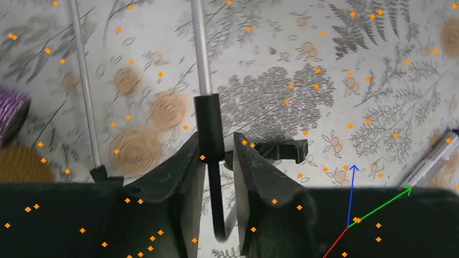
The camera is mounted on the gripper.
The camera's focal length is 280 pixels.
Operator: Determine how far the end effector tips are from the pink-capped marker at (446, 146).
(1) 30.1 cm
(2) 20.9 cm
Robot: 1
